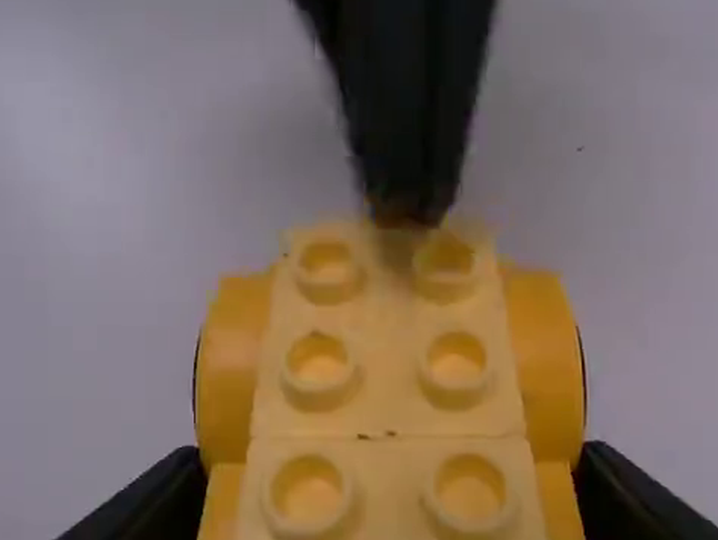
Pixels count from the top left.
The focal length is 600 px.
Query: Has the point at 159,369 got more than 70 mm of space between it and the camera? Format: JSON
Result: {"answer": true}
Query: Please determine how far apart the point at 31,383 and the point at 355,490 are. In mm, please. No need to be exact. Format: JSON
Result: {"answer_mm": 92}
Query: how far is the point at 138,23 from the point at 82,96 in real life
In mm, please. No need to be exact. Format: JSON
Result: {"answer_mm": 54}
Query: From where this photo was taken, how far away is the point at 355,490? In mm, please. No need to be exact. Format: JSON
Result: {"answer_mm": 61}
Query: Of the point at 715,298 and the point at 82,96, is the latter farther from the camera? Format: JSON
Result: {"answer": true}
